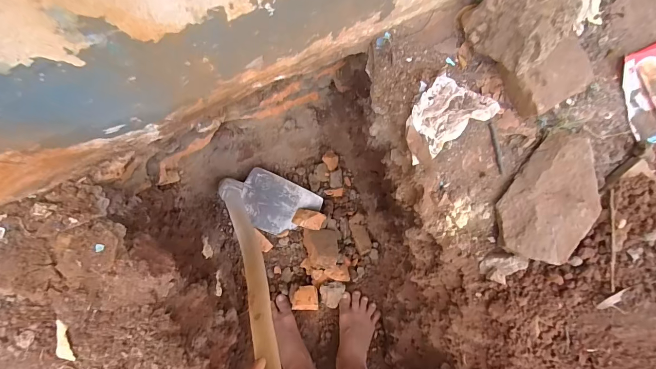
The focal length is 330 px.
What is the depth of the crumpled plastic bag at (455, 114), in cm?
56.0
